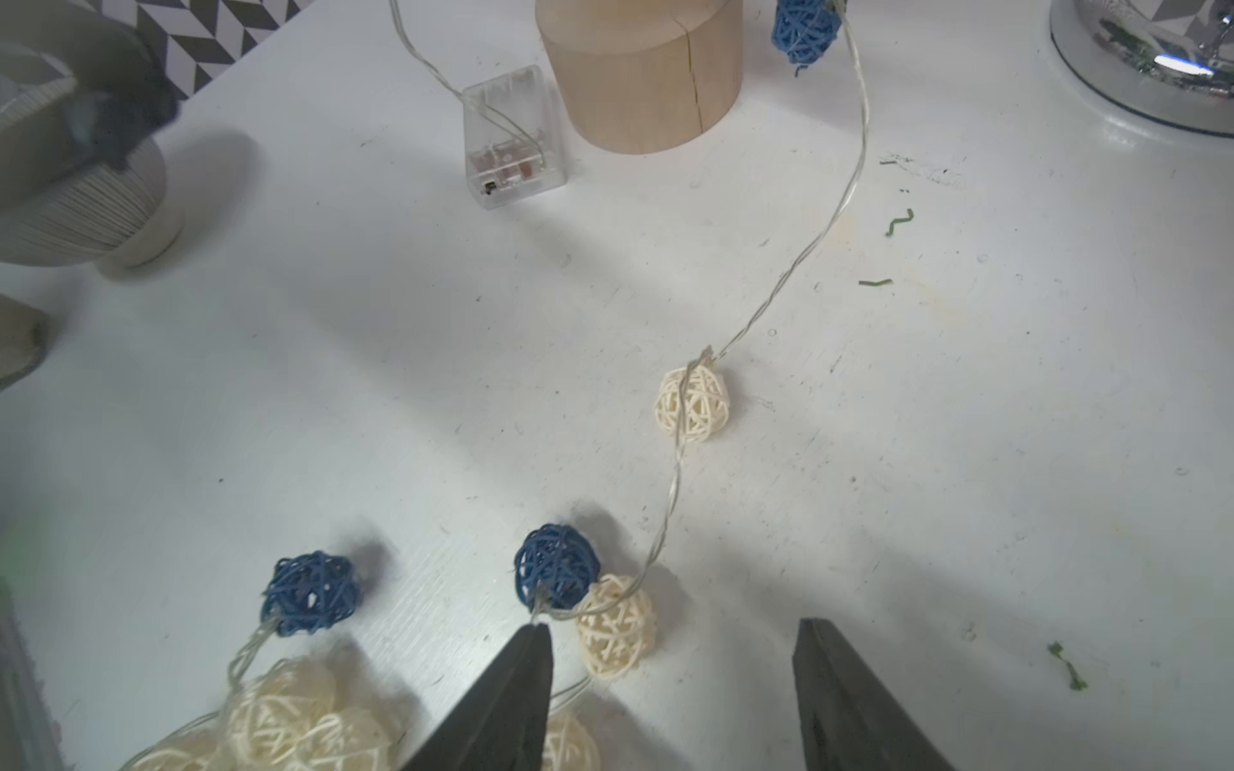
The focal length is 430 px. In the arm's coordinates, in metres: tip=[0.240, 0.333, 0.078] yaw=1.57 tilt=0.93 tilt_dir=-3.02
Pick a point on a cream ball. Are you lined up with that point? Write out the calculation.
Cream ball: pixel (617, 631)
Where the gripper would land if lowered vertically: (655, 631)
Gap right in the picture ≈ -0.013 m
Gap up in the picture ≈ 0.000 m
Picture right, in the arm's axes = (cos(yaw), sin(yaw)) = (cos(1.57), sin(1.57)) = (0.001, 1.000)
Picture up, in the arm's axes = (-sin(yaw), cos(yaw)) = (-1.000, 0.001)
Move = gap right × picture right + gap up × picture up = -0.013 × (0.001, 1.000) + 0.000 × (-1.000, 0.001) = (0.000, -0.013) m
Goal = tip + move = (0.240, 0.333) + (0.000, -0.013) = (0.240, 0.320) m
Length of the move = √(0.000² + (-0.013)²) = 0.013 m
Lined up (within 0.02 m)? 0.013 < 0.02, so yes
